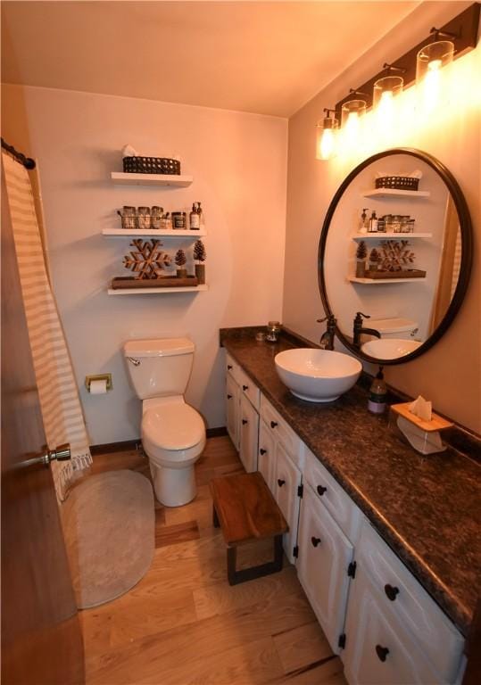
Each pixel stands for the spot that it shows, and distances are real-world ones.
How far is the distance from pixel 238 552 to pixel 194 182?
2.22m

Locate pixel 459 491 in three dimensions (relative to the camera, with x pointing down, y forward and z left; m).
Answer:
(0.44, 1.02, -0.65)

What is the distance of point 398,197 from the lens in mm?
1460

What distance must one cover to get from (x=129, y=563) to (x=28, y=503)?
1.18m

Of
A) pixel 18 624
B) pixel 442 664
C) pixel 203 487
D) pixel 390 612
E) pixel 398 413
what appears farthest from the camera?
pixel 203 487

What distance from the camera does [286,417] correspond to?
4.86ft

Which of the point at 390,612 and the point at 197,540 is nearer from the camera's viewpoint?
the point at 390,612

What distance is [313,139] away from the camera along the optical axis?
2080 millimetres

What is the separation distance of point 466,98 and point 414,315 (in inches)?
29.2

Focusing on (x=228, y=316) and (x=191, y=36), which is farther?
(x=228, y=316)

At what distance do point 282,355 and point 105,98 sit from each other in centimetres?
182

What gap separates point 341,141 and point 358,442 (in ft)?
4.90

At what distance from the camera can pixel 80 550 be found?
177cm

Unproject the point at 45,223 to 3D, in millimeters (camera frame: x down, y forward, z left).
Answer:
(-715, 2070, 1167)

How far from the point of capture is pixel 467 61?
1.11 m

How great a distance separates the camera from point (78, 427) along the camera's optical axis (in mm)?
2127

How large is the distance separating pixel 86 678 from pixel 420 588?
126cm

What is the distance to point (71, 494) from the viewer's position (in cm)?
217

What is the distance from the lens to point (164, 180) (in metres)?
2.07

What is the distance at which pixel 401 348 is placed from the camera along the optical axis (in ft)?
4.83

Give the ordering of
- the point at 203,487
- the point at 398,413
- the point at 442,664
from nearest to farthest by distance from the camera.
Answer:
the point at 442,664
the point at 398,413
the point at 203,487

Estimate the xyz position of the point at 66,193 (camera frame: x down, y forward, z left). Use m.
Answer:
(-0.89, 2.08, 1.05)

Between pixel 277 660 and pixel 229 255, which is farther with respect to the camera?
pixel 229 255
